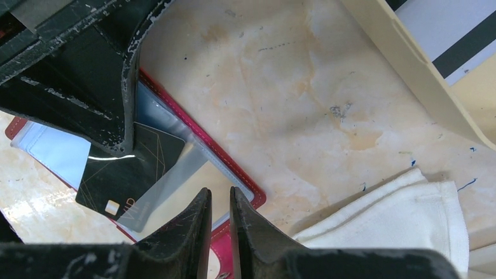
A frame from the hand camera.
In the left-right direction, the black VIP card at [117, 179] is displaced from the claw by 7 cm to the left.
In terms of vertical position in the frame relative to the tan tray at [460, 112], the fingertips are further down.
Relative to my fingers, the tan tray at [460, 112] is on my right.
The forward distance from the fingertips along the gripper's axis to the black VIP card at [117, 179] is 3 cm.
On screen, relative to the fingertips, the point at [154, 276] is lower.
